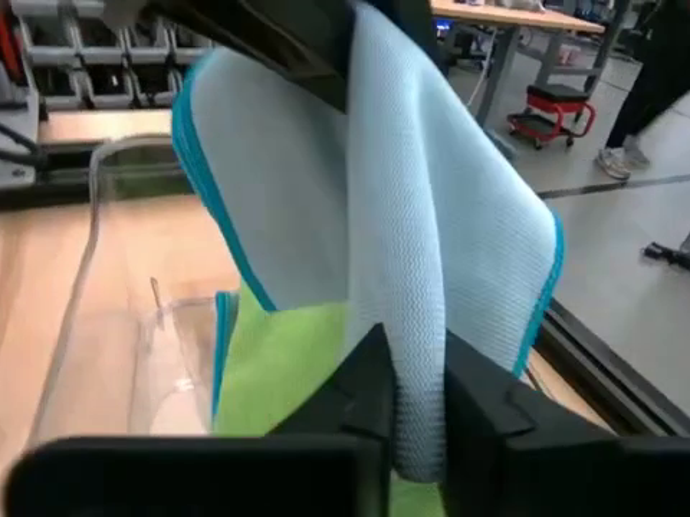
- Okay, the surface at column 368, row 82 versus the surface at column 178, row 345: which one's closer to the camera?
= surface at column 368, row 82
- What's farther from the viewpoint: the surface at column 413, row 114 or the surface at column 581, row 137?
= surface at column 581, row 137
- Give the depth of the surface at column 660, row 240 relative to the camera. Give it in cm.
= 227.1
